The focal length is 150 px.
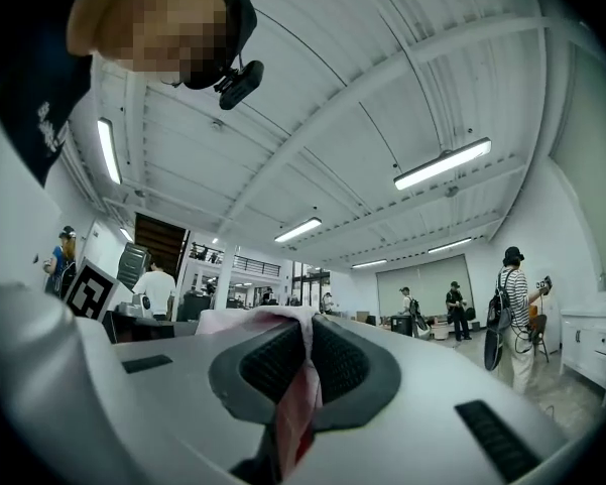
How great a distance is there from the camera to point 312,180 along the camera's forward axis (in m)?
2.068

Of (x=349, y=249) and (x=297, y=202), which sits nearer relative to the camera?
(x=297, y=202)

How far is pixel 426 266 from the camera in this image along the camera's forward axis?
13.130ft

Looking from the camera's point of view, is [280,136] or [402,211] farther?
[402,211]

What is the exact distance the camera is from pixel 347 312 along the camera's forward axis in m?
5.202

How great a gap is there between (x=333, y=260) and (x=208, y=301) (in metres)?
3.876

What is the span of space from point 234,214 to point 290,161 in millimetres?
1445

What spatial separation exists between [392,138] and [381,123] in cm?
23.6

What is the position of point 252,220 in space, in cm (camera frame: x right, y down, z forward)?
(-108.2, -47.4, 319.2)

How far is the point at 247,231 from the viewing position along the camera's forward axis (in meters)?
3.733

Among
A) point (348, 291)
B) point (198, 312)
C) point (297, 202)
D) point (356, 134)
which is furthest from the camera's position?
point (348, 291)

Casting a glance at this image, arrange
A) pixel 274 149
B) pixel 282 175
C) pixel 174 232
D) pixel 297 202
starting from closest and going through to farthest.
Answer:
1. pixel 274 149
2. pixel 282 175
3. pixel 297 202
4. pixel 174 232

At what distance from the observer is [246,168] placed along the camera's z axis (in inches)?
74.80

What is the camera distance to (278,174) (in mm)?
1997

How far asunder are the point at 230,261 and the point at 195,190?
1.854 metres

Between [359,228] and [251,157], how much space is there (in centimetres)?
219.0

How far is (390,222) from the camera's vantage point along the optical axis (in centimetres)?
293.5

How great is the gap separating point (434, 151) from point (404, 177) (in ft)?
1.996

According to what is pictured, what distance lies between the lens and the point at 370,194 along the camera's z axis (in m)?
2.208

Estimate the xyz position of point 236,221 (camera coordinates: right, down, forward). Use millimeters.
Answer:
(-1458, -460, 3202)

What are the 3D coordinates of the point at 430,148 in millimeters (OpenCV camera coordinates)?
(1486, -1104, 1302)

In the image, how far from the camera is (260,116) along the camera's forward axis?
1.240m

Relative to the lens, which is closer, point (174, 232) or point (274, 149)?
point (274, 149)
